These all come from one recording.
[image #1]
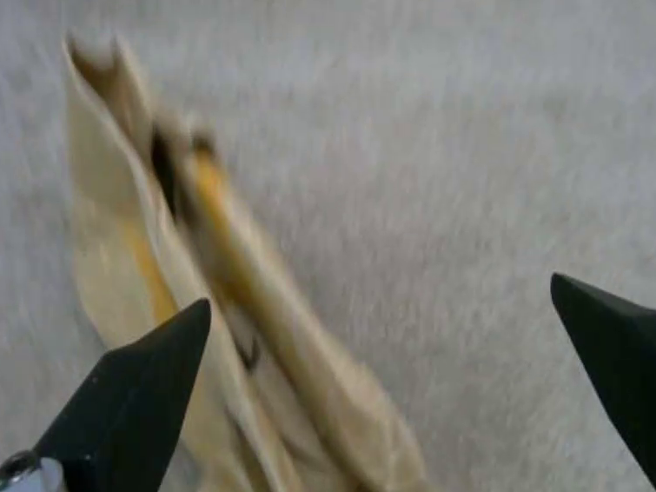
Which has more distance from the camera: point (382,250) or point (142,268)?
point (382,250)
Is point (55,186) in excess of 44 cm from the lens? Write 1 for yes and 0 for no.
0
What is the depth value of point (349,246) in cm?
21 cm.
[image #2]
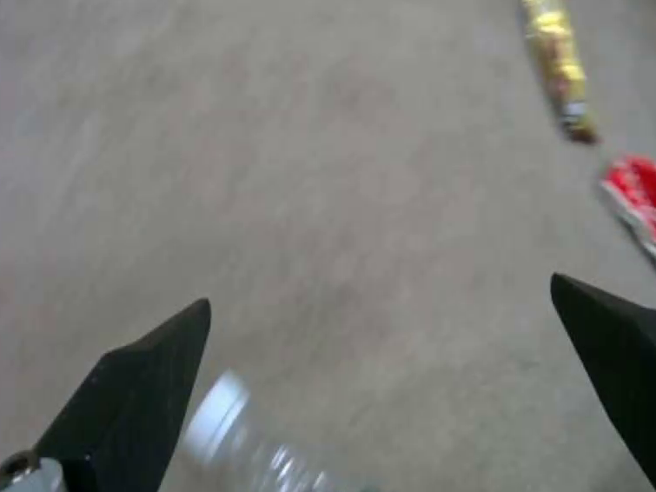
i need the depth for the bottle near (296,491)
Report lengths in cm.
24 cm from the camera.
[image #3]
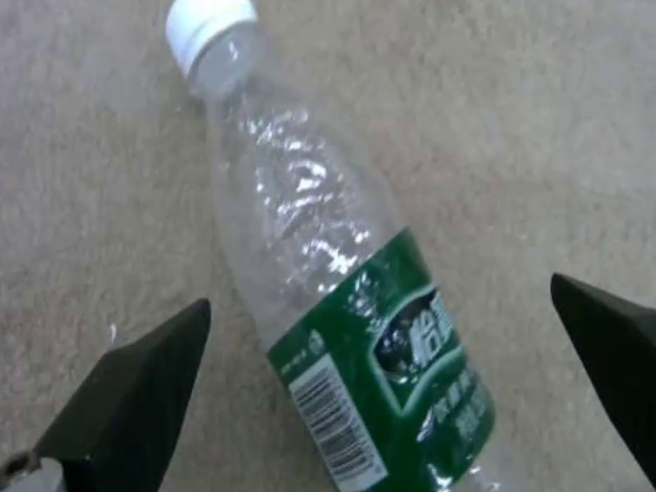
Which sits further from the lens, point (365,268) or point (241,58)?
Point (241,58), I'd say.
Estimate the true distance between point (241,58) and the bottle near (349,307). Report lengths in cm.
My estimate is 8 cm.
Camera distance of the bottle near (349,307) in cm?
Maybe 12 cm.
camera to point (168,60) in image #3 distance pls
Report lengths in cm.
Somewhere near 17 cm.
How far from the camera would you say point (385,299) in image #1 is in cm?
Close to 20 cm.
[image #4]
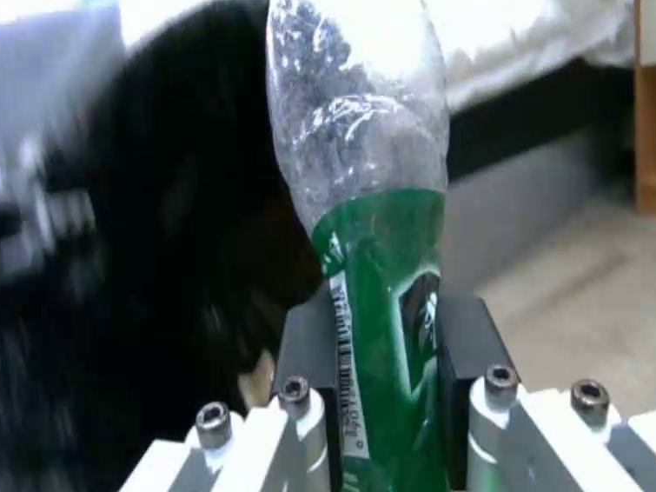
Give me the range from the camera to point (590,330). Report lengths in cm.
70 cm or so.
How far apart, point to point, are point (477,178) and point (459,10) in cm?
That's roughly 26 cm.
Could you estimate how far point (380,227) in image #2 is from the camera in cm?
Roughly 34 cm from the viewpoint.
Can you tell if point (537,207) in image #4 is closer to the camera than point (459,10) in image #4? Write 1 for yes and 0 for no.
0
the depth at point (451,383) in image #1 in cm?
It's roughly 19 cm from the lens.
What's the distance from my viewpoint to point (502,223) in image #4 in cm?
Roughly 95 cm.
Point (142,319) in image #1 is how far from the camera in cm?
Around 16 cm.
